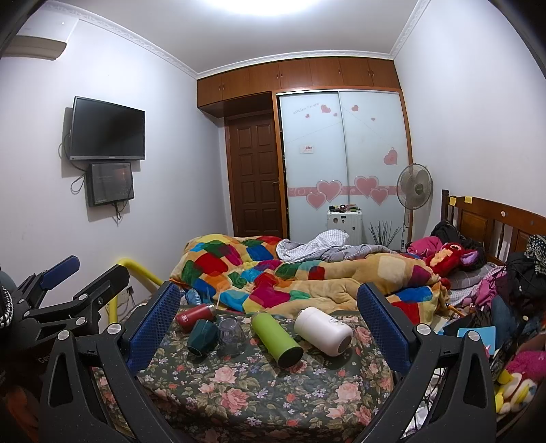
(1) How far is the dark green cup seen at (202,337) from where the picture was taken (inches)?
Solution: 17.7 inches
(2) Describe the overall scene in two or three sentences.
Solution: A robot gripper faces a bed in a bedroom with pale walls and wooden cabinets up near the ceiling. Several cylindrical containers lie on a floral sheet, with colorful bedding heaped behind them. Clothes are piled up on the right side of the room.
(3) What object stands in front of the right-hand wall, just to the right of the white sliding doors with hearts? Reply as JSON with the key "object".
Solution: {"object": "fan"}
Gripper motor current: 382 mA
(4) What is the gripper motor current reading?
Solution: It reads 382 mA
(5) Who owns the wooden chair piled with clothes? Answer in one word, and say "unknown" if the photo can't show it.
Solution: Unknown
